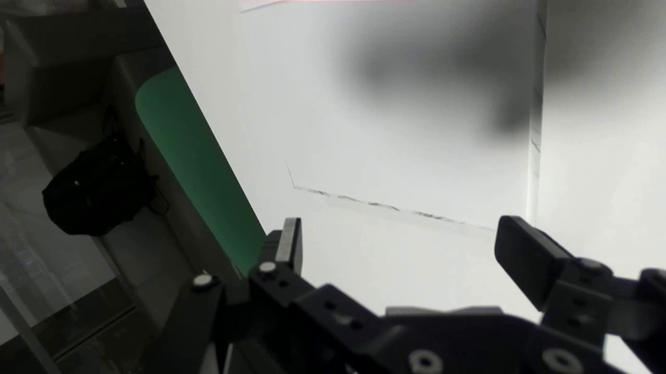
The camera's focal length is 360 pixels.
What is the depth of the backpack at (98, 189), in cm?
152.6
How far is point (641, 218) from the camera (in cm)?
21.5
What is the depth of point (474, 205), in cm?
26.8
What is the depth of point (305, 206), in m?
0.429
